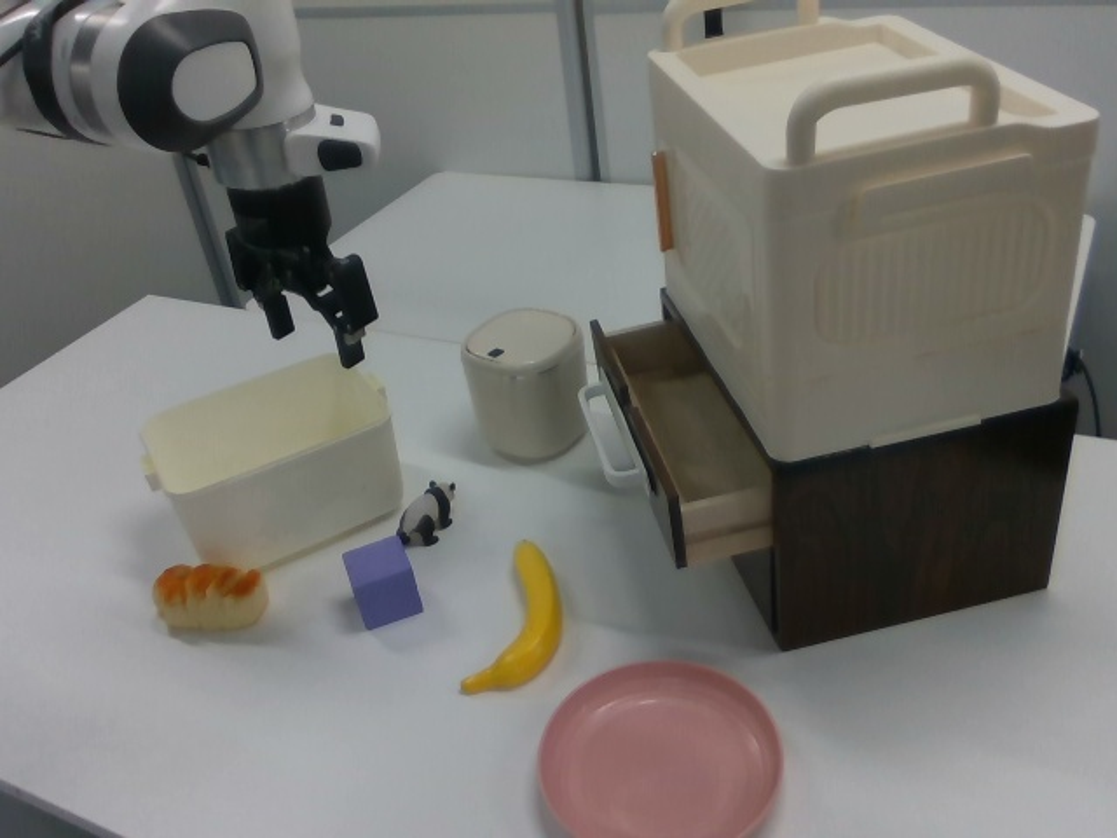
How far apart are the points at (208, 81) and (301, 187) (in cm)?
14.0
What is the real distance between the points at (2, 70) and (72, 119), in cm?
5.6
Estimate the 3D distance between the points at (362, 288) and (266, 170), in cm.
12.0
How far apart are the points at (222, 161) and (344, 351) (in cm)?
18.3
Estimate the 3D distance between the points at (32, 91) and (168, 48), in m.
0.112
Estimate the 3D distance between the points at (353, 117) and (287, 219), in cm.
9.5
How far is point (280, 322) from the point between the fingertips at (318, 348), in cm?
4.6
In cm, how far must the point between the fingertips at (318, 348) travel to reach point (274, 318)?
4.9
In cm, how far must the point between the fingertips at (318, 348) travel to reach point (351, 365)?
5.0
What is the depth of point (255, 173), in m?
0.794
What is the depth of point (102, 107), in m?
0.684
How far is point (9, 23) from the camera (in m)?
0.709
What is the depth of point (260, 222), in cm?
82.6
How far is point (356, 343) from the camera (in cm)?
89.3
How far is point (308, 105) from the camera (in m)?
0.804
